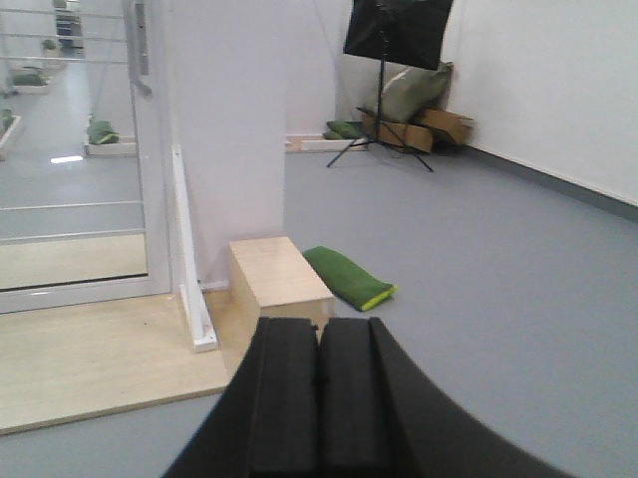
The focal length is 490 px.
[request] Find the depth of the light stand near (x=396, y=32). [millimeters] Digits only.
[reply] 3707
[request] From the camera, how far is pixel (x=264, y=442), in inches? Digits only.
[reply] 3.4
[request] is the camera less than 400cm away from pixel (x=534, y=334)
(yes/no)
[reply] yes
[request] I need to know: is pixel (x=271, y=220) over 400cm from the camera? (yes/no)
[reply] no
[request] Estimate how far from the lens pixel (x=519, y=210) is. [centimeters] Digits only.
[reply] 300.3
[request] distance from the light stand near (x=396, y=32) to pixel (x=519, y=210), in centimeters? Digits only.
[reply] 165.3
